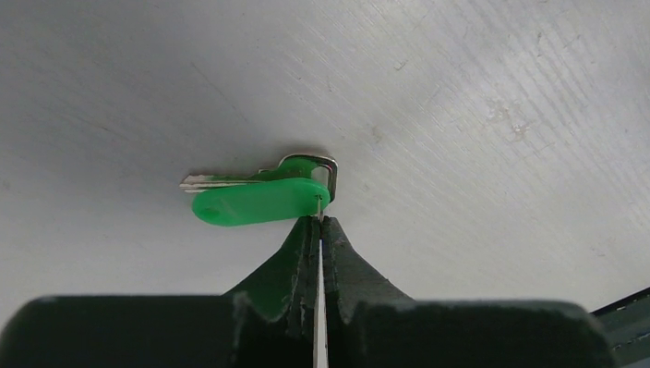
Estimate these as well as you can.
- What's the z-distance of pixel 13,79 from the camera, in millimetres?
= 100
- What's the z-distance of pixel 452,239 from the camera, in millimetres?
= 178
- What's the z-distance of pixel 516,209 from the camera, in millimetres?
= 168
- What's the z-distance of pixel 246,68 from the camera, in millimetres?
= 107
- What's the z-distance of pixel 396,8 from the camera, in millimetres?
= 100
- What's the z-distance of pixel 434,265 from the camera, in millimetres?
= 192
